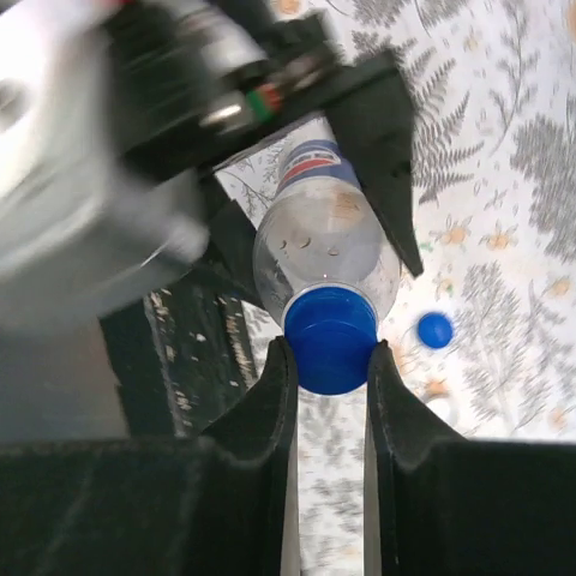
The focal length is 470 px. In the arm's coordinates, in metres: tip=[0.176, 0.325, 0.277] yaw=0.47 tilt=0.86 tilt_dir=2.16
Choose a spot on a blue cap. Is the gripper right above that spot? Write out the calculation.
Blue cap: pixel (330, 324)
Spot straight below the gripper: (384, 310)
Gap right in the image ≈ 0.000 m
Gap up in the image ≈ 0.010 m (measured in the arm's xy plane; from this camera angle, the point appears below the landing spot)
Image right, in the arm's axes = (cos(yaw), sin(yaw)) = (cos(0.47), sin(0.47)) = (0.892, 0.453)
Image up, in the arm's axes = (-sin(yaw), cos(yaw)) = (-0.453, 0.892)
Move = gap right * image right + gap up * image up = 0.000 * (0.892, 0.453) + 0.010 * (-0.453, 0.892) = (-0.005, 0.009) m
Target = tip + move = (0.176, 0.325) + (-0.005, 0.009) = (0.171, 0.334) m
Length of the move = sqrt((-0.005)^2 + 0.009^2) = 0.010 m
Lined up (within 0.02 m)? 0.010 < 0.02, so yes
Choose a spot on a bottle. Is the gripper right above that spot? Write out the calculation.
Bottle: pixel (327, 264)
Spot straight below the gripper: (384, 310)
Gap right in the image ≈ -0.007 m
Gap up in the image ≈ 0.029 m
Image right, in the arm's axes = (cos(yaw), sin(yaw)) = (cos(0.47), sin(0.47)) = (0.892, 0.453)
Image up, in the arm's axes = (-sin(yaw), cos(yaw)) = (-0.453, 0.892)
Move = gap right * image right + gap up * image up = -0.007 * (0.892, 0.453) + 0.029 * (-0.453, 0.892) = (-0.019, 0.023) m
Target = tip + move = (0.176, 0.325) + (-0.019, 0.023) = (0.157, 0.348) m
Length of the move = sqrt((-0.019)^2 + 0.023^2) = 0.030 m
Lined up (within 0.02 m)? 0.030 >= 0.02, so no
